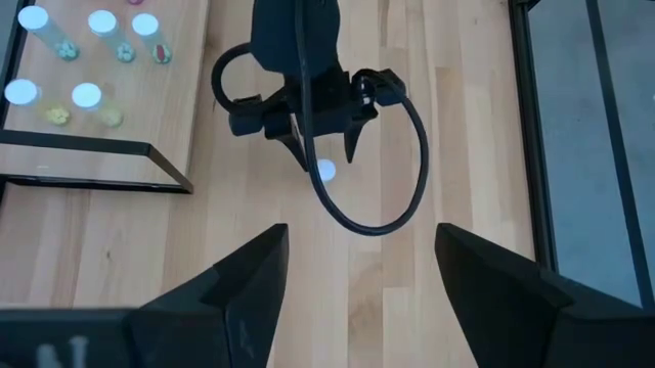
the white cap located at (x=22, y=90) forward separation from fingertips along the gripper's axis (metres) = 0.234
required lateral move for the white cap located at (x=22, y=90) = left
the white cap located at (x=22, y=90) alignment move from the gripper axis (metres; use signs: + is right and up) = -0.308, 0.027
